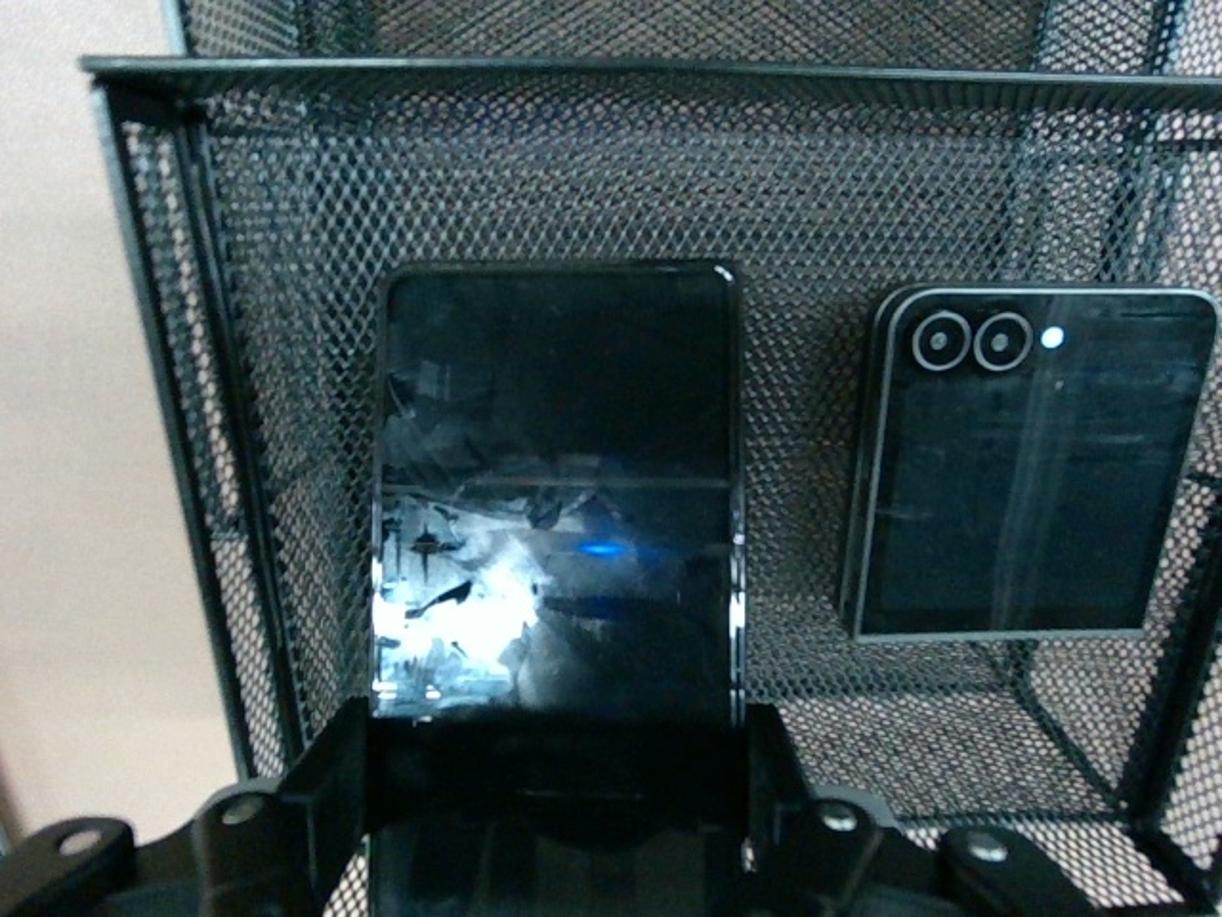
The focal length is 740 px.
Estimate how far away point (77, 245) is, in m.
0.27
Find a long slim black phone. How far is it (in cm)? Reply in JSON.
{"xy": [560, 497], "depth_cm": 14.3}
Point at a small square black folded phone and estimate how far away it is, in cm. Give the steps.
Location: (1032, 469)
Edge pixels: (862, 456), (1180, 473)
Span in pixels = √((1180 − 862)² + (473 − 456)²) = 318 px
Real span ≈ 7.1 cm
Depth = focal length × real span / span in pixels = 740 × 7.1 / 318 = 16.5 cm
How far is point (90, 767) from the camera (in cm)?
33.8
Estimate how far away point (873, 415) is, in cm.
15.6
